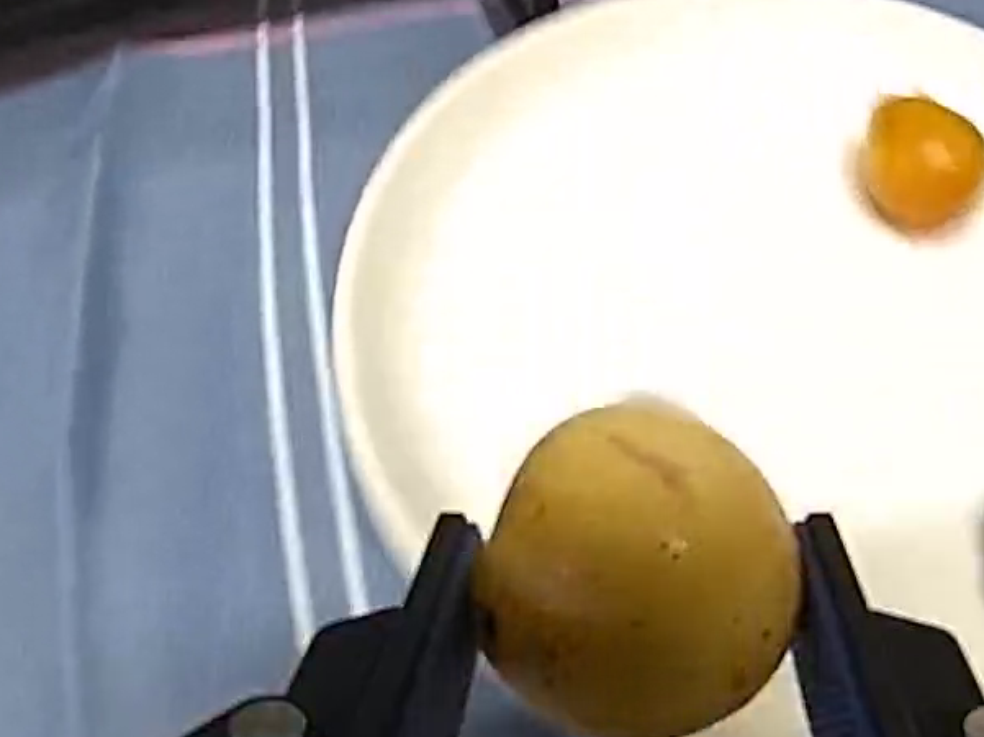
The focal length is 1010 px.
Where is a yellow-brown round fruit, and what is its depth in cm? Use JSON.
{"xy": [634, 569], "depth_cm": 10.2}
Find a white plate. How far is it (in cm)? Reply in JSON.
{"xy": [626, 207], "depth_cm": 28.9}
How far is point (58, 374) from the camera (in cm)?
24.0
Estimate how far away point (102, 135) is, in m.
0.29
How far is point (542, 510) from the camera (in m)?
0.11
